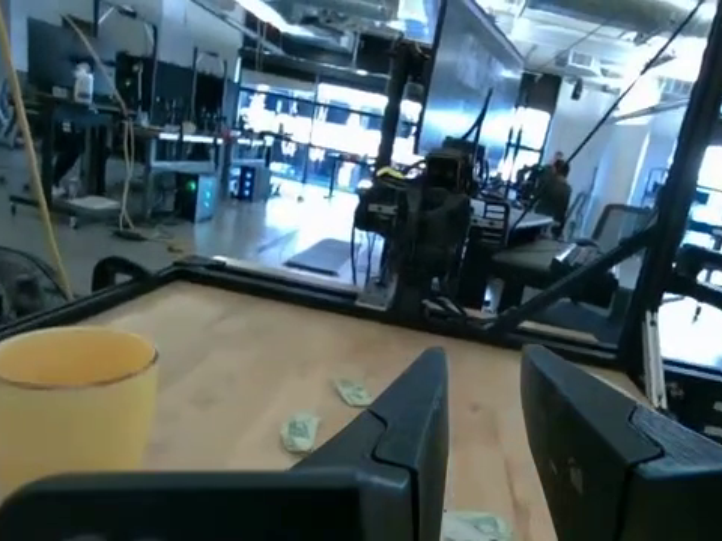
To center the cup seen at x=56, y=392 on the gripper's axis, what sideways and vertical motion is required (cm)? Left by 21.2 centimetres, then down by 9.1 centimetres.
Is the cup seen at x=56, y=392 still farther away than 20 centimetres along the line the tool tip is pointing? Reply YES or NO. NO.
